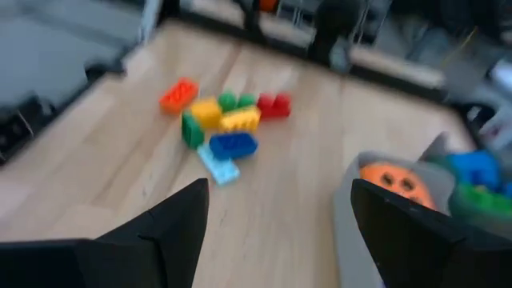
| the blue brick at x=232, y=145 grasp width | 1.4 in |
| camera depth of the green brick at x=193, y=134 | 13.8 in |
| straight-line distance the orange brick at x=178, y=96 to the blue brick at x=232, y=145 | 5.0 in |
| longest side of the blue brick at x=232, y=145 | 2.6 in |
